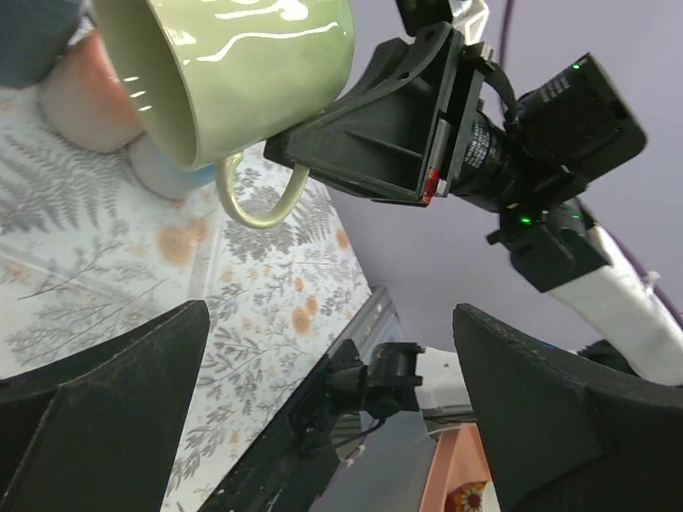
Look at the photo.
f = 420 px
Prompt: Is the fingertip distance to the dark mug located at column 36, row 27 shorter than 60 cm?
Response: yep

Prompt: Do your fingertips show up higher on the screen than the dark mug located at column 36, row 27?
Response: nope

